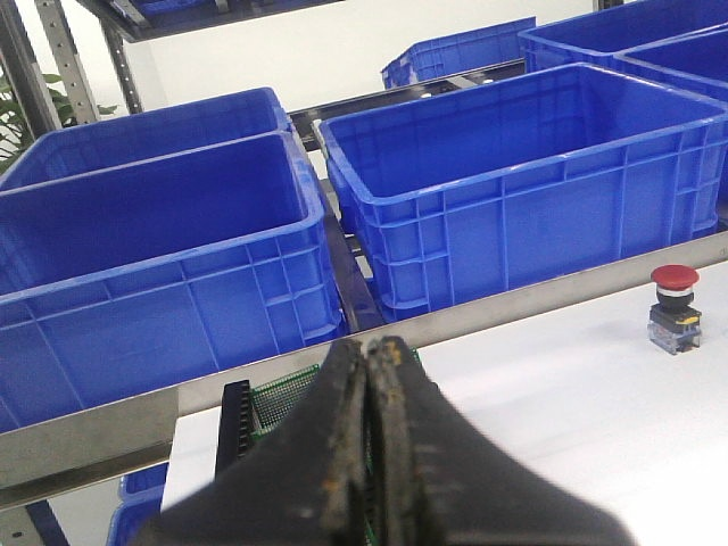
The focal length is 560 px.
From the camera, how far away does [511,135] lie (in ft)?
2.896

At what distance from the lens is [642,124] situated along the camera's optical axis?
29.84 inches

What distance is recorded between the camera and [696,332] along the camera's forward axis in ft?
1.710

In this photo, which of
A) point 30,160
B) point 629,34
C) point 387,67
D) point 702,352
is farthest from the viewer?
point 387,67

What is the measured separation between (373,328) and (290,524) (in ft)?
1.847

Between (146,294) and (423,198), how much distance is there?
11.17 inches

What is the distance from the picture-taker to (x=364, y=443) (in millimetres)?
99

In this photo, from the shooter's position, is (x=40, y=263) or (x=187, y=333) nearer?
(x=187, y=333)

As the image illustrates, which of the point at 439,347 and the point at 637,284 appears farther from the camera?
the point at 637,284

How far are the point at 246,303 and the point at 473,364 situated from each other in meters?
0.241

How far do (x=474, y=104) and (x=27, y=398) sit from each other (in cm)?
68.6

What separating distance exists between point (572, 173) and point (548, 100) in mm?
332

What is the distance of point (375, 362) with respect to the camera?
0.107m

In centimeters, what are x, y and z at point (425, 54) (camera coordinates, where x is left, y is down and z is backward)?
(-20.0, -63.6, -183.8)

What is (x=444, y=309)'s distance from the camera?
0.619m

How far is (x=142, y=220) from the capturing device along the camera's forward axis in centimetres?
81.0

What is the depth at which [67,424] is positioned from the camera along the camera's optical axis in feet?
1.867

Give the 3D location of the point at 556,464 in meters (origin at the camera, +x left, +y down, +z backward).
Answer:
(-0.148, 0.168, -0.435)

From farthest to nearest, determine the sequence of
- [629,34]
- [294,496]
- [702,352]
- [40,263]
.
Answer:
[629,34], [40,263], [702,352], [294,496]

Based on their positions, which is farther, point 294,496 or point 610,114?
point 610,114

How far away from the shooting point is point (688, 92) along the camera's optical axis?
68.0 centimetres

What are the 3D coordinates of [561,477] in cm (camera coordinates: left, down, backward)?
(-14.8, 17.3, -42.3)

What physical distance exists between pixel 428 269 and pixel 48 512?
0.637 metres
